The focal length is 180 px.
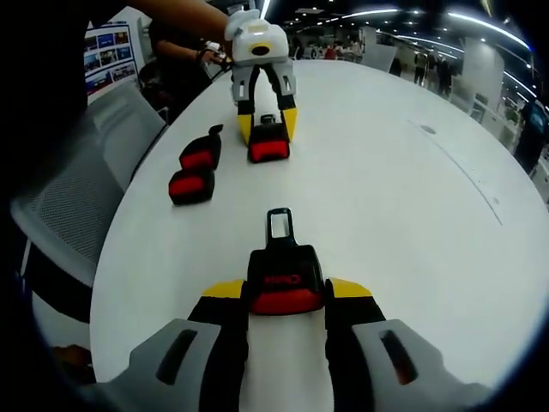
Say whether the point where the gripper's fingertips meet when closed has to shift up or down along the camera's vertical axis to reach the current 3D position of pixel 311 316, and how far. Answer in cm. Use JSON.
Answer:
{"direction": "down", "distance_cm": 2.3}

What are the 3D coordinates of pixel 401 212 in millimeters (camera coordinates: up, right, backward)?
(-9, 133, -166)

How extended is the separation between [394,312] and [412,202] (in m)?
0.129

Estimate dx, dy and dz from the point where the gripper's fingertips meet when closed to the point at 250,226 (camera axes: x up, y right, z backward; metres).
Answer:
(0.040, -0.033, -0.052)

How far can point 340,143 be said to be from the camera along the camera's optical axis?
0.851 feet

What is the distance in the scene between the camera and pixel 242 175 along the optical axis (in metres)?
0.231

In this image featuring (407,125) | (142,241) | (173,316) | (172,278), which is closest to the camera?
(173,316)

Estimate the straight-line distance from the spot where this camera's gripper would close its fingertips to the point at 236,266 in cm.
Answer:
4.9

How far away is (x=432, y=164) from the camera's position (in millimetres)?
214

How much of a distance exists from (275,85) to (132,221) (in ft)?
0.972

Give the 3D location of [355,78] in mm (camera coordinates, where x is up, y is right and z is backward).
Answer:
(573, 349, -631)

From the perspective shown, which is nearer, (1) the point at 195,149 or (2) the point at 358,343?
(2) the point at 358,343

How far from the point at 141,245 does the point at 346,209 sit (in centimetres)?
24.2

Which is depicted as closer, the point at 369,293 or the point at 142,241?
the point at 369,293

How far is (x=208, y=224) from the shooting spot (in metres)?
0.184

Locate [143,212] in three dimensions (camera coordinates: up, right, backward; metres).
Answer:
(-0.012, -0.195, -0.208)

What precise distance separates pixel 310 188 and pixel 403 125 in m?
0.301

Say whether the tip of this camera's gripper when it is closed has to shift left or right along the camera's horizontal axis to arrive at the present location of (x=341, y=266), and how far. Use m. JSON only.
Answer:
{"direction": "right", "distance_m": 0.049}

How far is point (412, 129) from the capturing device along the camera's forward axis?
0.959 feet

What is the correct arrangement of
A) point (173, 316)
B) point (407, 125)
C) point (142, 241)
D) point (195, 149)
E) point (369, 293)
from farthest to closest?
1. point (407, 125)
2. point (195, 149)
3. point (142, 241)
4. point (173, 316)
5. point (369, 293)

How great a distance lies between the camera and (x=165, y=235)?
17.9 centimetres

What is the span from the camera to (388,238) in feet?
0.493

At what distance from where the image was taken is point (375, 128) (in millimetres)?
291

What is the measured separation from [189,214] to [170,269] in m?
0.072

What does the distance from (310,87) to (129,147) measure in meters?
0.569

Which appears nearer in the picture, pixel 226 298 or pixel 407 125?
pixel 226 298

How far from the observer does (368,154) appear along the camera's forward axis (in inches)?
9.35
